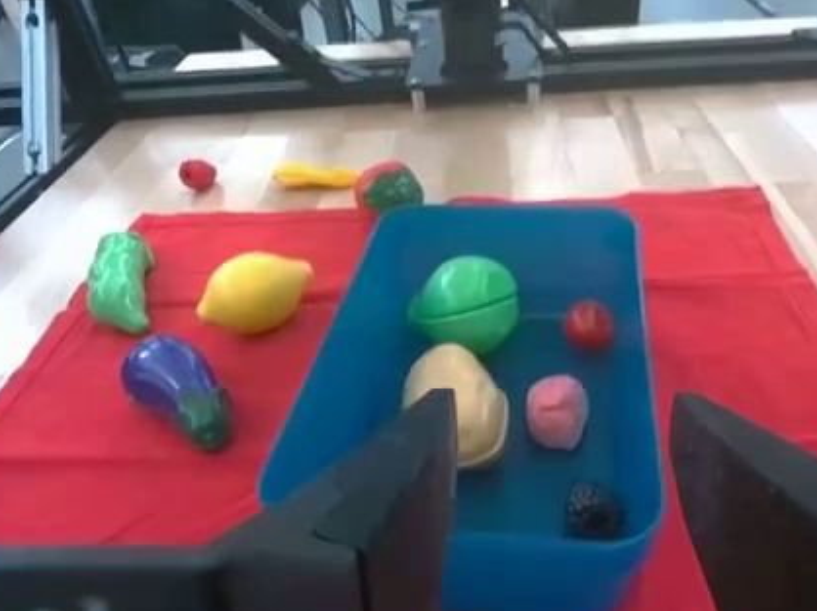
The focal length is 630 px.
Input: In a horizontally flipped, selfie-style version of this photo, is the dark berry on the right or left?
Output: Left.
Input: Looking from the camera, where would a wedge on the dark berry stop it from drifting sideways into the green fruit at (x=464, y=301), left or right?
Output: Left.
